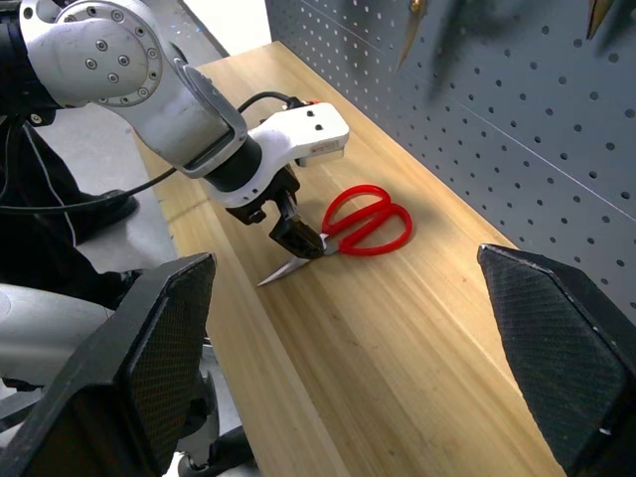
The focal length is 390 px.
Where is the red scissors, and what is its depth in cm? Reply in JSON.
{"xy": [381, 211], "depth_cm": 41.6}
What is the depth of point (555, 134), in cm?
28.0
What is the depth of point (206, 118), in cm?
25.2
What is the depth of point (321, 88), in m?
0.584
